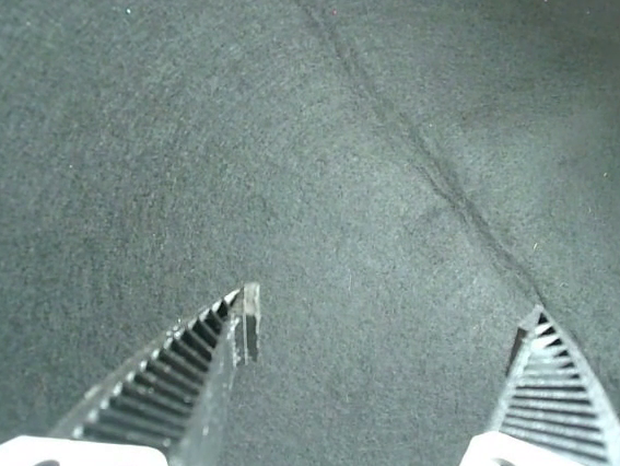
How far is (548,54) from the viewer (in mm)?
263

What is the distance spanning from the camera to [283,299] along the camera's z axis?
0.177 m

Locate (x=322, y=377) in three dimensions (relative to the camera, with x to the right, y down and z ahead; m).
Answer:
(0.004, 0.050, 0.173)

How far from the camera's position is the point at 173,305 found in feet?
0.536

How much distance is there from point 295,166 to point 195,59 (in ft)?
0.189

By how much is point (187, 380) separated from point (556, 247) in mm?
187

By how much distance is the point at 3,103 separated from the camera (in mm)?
165

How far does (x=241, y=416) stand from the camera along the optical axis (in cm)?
16.0

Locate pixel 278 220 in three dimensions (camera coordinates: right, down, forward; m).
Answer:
(-0.012, -0.005, 0.185)

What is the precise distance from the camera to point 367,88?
0.715ft

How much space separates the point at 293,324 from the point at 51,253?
83mm

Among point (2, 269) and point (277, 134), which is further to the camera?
point (277, 134)

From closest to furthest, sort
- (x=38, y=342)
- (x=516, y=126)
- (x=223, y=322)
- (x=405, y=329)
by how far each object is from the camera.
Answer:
(x=223, y=322)
(x=38, y=342)
(x=405, y=329)
(x=516, y=126)

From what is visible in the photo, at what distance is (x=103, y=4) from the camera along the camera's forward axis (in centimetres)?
18.7

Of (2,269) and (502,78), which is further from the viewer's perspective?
(502,78)

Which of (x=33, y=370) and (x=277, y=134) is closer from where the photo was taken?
(x=33, y=370)

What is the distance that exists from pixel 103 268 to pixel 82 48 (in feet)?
0.272

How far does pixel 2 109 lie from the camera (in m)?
0.164

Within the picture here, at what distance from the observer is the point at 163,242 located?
168 millimetres

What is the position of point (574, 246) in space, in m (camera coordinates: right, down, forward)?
(0.120, 0.006, 0.230)

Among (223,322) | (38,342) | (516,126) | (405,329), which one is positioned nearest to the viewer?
(223,322)

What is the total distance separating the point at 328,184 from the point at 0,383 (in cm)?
12.7

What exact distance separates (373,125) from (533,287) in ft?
0.316
